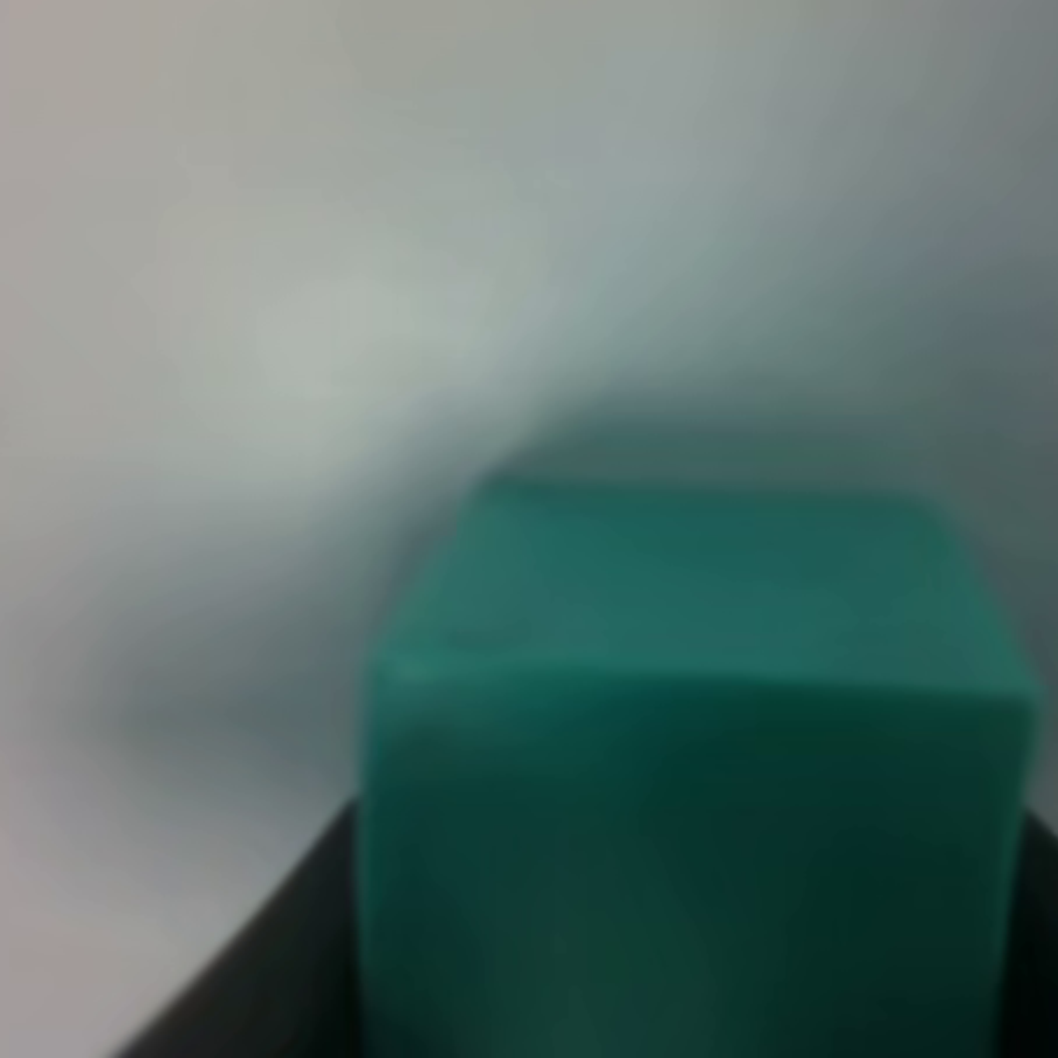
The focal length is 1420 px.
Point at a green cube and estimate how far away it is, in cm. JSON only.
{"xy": [700, 756], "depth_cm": 9.0}
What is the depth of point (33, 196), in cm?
11.2
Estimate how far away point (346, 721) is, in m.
0.12
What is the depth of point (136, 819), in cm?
12.6
